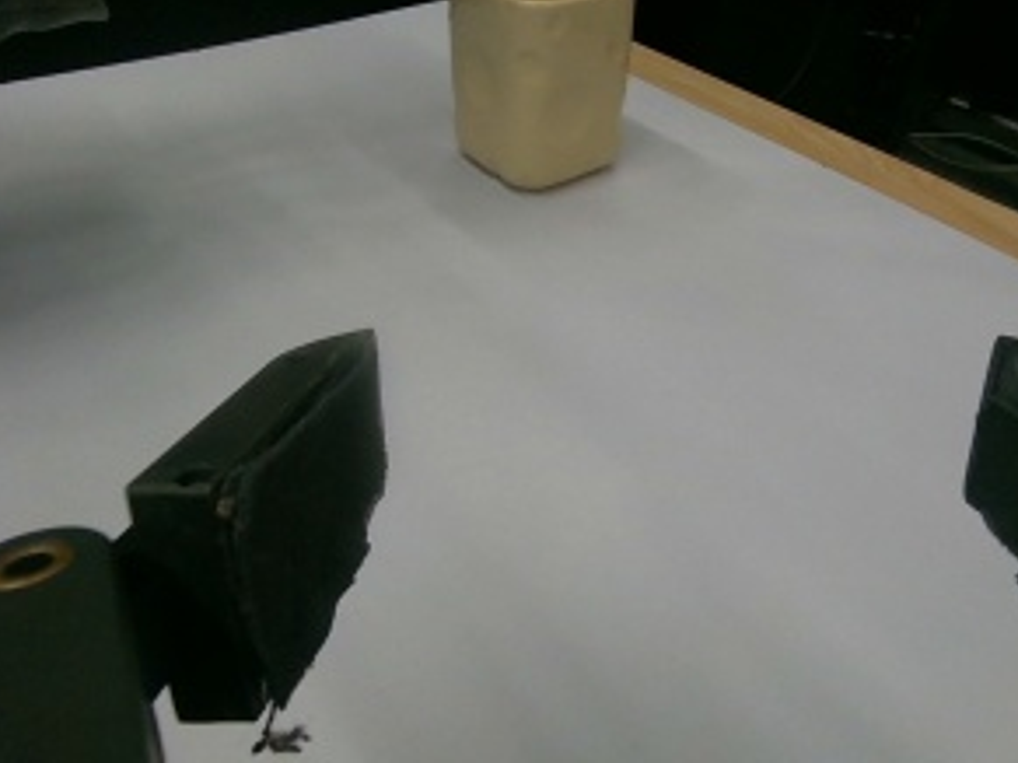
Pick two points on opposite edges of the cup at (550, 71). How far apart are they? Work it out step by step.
True size ~ 9.8 cm
Edge pixels: (453, 71), (627, 71)
Size in the image = 627 - 453 = 174 px
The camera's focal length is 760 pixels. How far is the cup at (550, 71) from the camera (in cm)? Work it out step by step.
Distance from the camera = focal length * true size / size in the image = 760 * 9.8 / 174 = 42.8 cm
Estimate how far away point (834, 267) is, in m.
0.414
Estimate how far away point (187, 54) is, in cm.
56.2
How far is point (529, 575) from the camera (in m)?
0.259
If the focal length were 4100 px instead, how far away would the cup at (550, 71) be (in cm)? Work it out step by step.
Distance from the camera = focal length * true size / size in the image = 4100 * 9.8 / 174 = 230.9 cm
